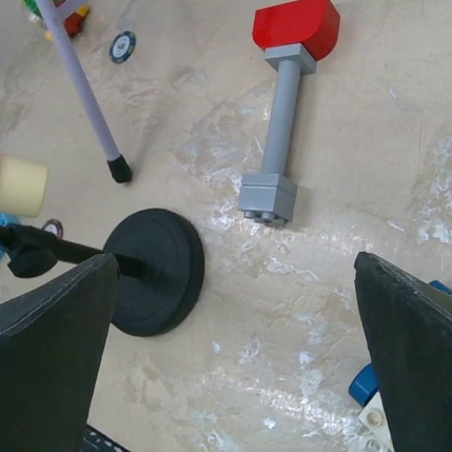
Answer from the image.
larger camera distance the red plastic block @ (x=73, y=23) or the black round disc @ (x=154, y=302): the red plastic block
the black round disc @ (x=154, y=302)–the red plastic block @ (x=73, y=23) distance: 38.8 cm
